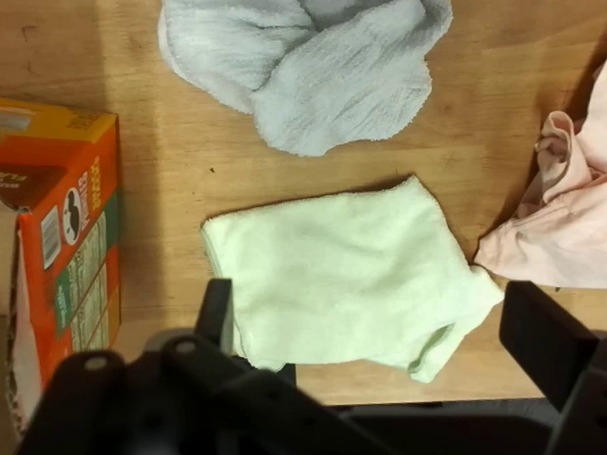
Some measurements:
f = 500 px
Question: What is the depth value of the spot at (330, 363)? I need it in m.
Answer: It's roughly 0.552 m from the lens.

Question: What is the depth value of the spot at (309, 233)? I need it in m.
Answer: It's roughly 0.460 m from the lens.

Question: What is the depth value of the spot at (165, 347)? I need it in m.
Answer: It's roughly 0.113 m from the lens.

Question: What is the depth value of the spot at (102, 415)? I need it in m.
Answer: It's roughly 0.091 m from the lens.

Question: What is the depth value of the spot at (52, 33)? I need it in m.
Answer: It's roughly 0.368 m from the lens.

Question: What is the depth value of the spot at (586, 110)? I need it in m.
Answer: It's roughly 0.417 m from the lens.

